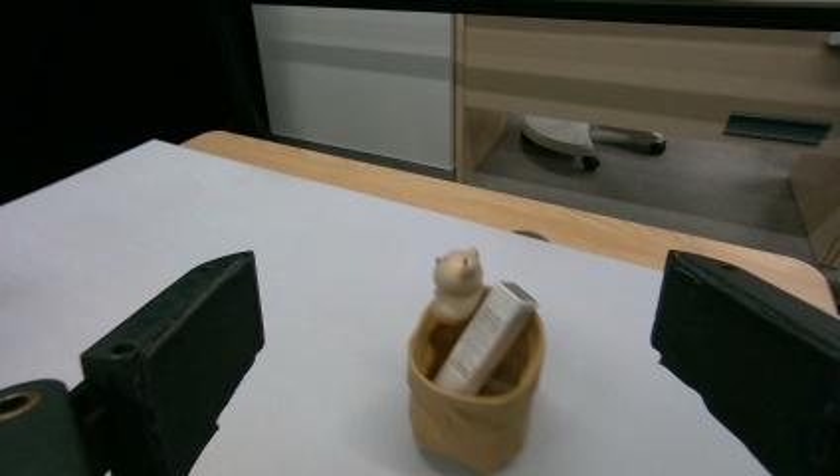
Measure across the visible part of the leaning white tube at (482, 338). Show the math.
Real size ~ 2.3 cm
Edge pixels: (467, 327), (504, 354)
Size in the image = sqrt((504 - 467)**2 + (354 - 327)**2) = 46 px
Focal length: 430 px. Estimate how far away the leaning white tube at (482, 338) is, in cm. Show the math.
Depth = focal length * real size / size in the image = 430 * 2.3 / 46 = 21.5 cm
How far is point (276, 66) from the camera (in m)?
1.717
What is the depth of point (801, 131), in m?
1.071
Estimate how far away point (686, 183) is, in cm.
161.4
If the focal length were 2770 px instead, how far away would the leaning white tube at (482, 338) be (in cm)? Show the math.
Depth = focal length * real size / size in the image = 2770 * 2.3 / 46 = 138.5 cm
